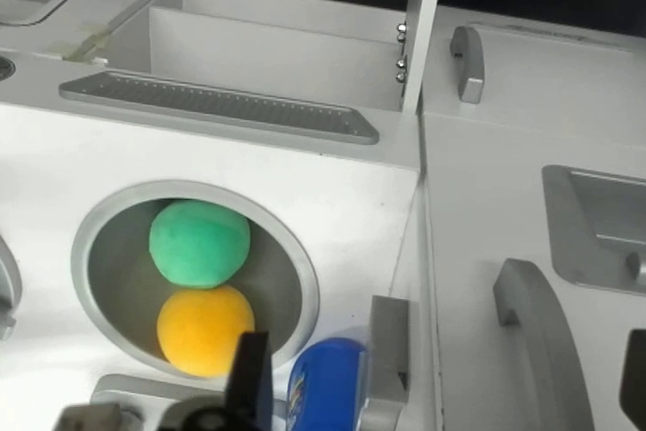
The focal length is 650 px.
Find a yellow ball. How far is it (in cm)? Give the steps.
Position in the image: (205, 327)
Edges: (158, 337), (254, 328)
Size in pixels = sqrt((254 - 158)**2 + (337 - 328)**2) = 96 px
Actual size ~ 6.5 cm
Depth = focal length * actual size / size in pixels = 650 * 6.5 / 96 = 44.0 cm
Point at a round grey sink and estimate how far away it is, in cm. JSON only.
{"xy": [280, 273], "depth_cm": 42.4}
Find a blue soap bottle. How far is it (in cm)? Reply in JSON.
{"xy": [327, 394], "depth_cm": 38.1}
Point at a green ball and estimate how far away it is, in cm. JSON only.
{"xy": [201, 244], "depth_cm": 41.5}
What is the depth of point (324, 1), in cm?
66.1
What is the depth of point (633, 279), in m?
0.308
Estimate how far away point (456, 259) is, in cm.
30.2
